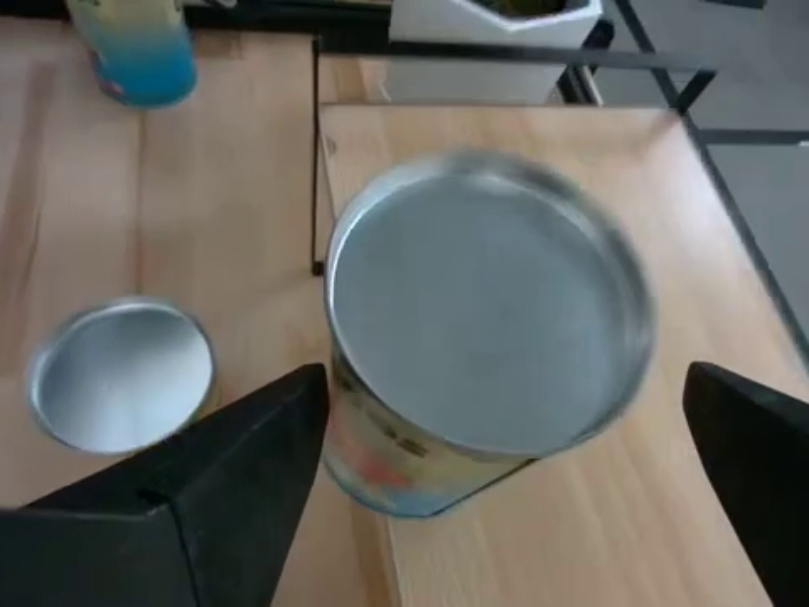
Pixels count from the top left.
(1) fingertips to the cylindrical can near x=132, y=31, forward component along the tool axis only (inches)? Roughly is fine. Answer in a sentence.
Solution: The along-axis distance from the fingertips to the cylindrical can near x=132, y=31 works out to 11 in.
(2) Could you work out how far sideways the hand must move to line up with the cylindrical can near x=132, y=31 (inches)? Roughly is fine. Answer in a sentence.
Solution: The side offset from the fingertips to the cylindrical can near x=132, y=31 works out to 9 in to the left.
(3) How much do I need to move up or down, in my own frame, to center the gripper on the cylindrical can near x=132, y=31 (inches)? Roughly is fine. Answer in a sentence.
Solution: In the gripper's own frame, the cylindrical can near x=132, y=31's up/down displacement from the approach line is 4 in up.
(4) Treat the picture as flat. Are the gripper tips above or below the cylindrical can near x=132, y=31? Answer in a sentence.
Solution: The gripper tips appear below the cylindrical can near x=132, y=31 in the picture.
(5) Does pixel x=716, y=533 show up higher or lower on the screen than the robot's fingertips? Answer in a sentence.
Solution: Pixel x=716, y=533 is lower in the frame.
